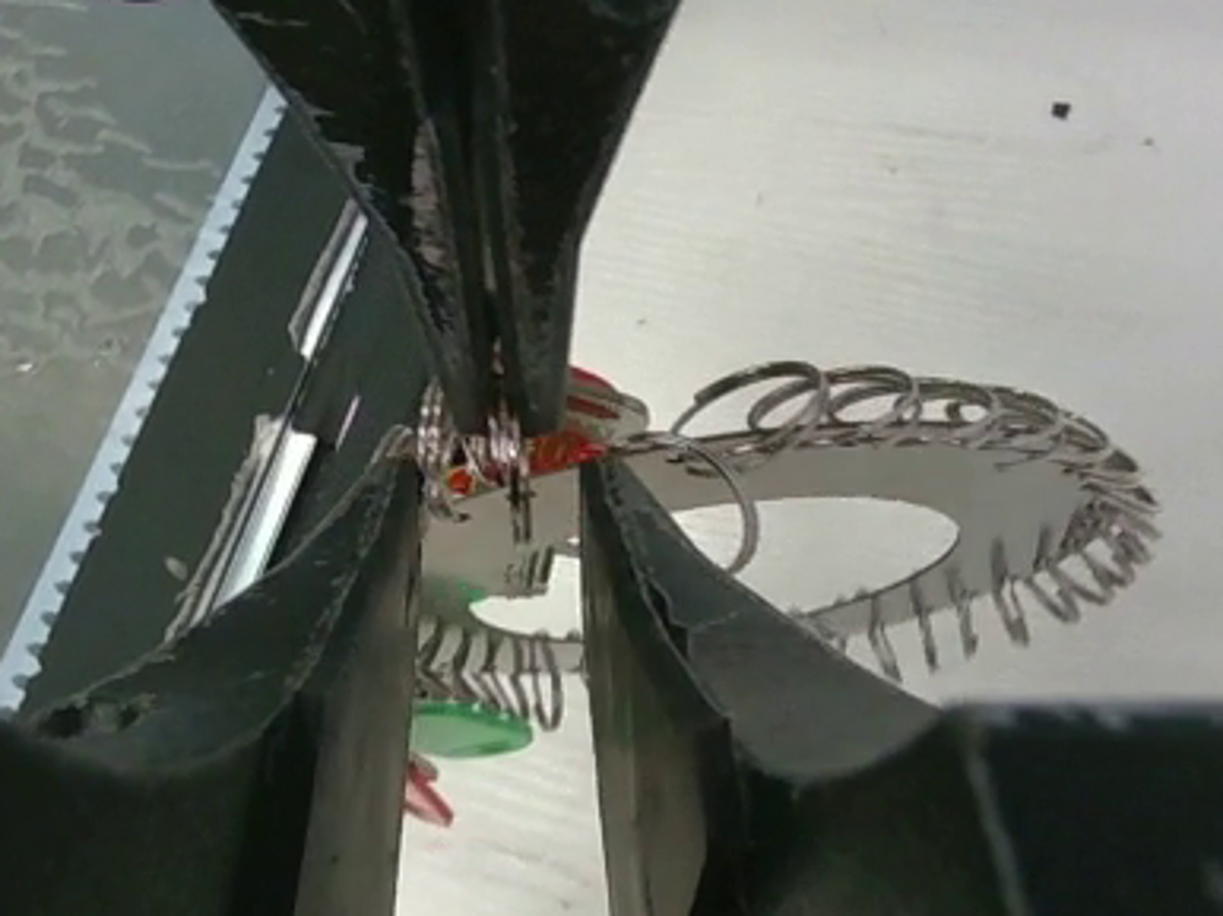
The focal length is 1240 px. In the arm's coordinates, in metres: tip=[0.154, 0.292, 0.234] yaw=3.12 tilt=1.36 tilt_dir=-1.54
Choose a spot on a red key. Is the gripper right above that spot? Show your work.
Red key: at (464, 477)
Spot straight below the gripper: (501, 479)
Error right in the image ≈ -0.006 m
Error up in the image ≈ 0.004 m
Image right, in the arm's axes = (cos(yaw), sin(yaw)) = (cos(3.12), sin(3.12)) = (-1.000, 0.022)
Image up, in the arm's axes = (-sin(yaw), cos(yaw)) = (-0.022, -1.000)
Move = error right × image right + error up × image up = -0.006 × (-1.000, 0.022) + 0.004 × (-0.022, -1.000) = (0.006, -0.004) m
Goal = tip + move = (0.154, 0.292) + (0.006, -0.004) = (0.160, 0.288) m
Distance to move = √(0.006² + (-0.004)²) = 0.007 m
Lined up (within 0.02 m)? 0.007 < 0.02, so yes
